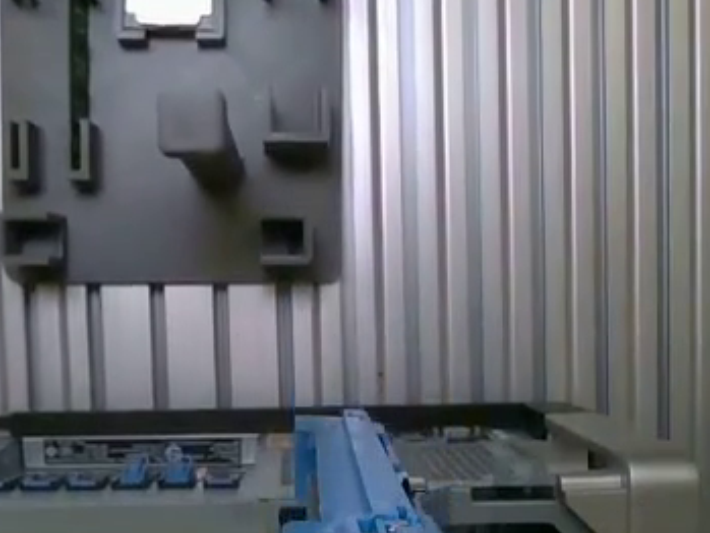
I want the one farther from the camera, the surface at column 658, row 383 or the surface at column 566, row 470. The surface at column 658, row 383.
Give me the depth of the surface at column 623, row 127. Approximately 528 millimeters.
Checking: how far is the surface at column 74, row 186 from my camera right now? Approximately 478 millimeters.
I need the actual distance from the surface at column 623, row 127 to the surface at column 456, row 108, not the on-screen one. Approximately 106 millimeters.
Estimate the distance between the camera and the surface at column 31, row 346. Approximately 477 millimeters.
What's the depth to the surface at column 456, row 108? Approximately 520 millimeters.
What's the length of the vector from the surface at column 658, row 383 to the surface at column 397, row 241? Approximately 186 millimeters.
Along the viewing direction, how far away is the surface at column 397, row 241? Approximately 506 millimeters.
